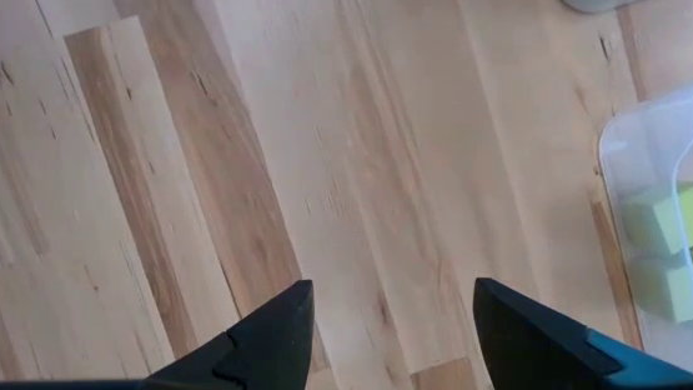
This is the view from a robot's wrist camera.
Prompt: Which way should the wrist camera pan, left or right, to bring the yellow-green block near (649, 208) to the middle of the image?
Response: right

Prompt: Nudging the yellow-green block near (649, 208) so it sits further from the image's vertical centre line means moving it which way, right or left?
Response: right

